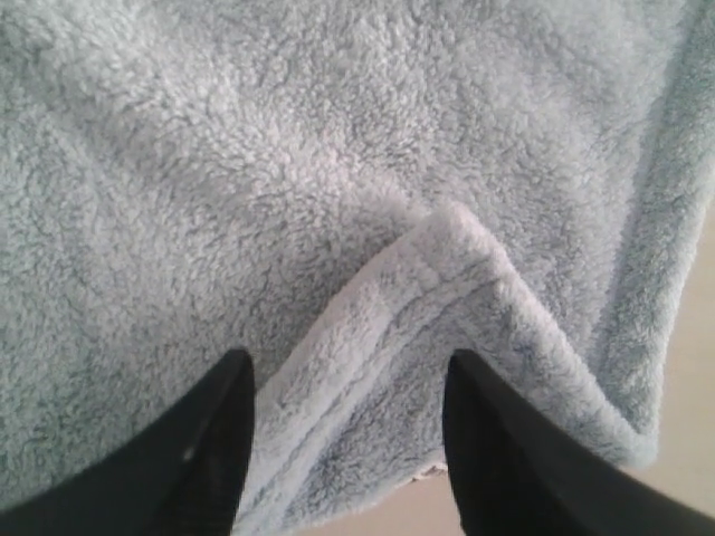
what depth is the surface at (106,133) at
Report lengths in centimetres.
14.3
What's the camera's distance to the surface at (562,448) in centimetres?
8.1
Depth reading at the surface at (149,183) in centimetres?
14.7
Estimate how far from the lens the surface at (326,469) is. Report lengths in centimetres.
15.3
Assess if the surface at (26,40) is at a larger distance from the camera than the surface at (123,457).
yes
